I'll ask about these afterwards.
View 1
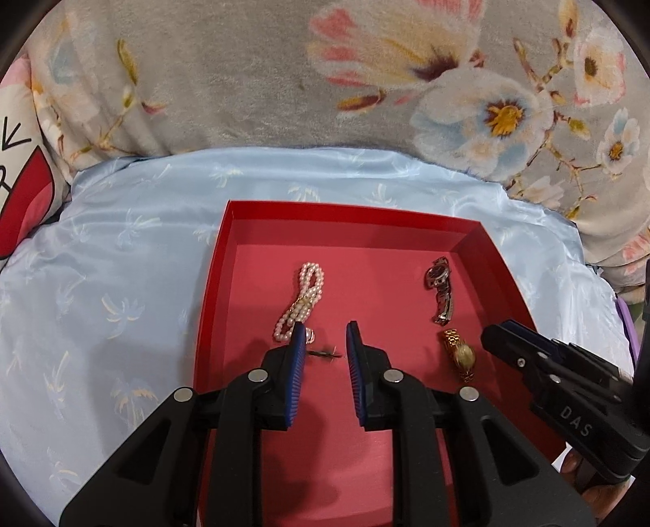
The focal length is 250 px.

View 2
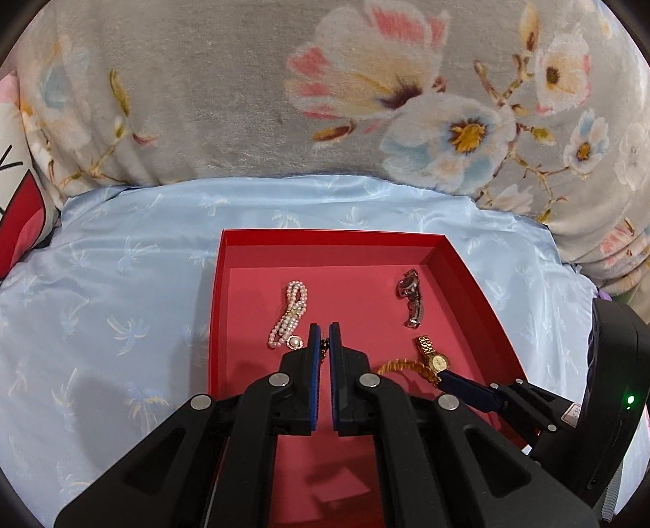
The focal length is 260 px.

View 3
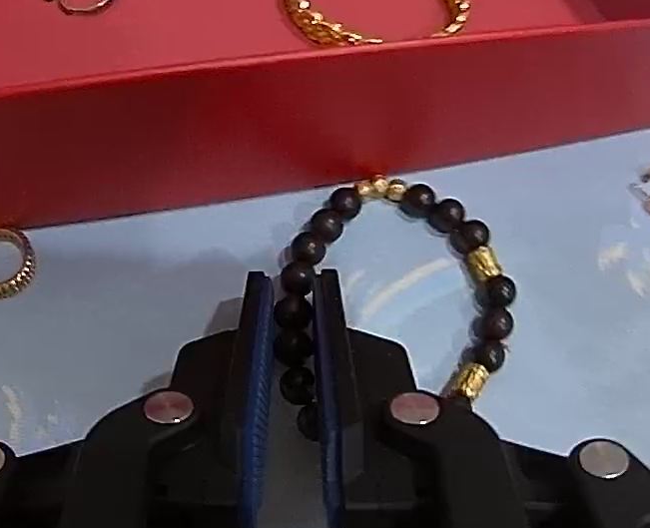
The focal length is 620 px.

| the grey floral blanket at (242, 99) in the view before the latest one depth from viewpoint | 24.1 cm |
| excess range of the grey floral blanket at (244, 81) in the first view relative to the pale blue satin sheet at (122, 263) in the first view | 3.8 cm |
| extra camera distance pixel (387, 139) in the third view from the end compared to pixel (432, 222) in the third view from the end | 7.3 cm |
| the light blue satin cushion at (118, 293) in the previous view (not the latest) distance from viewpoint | 18.9 cm |
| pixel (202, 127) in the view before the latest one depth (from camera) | 25.9 cm |
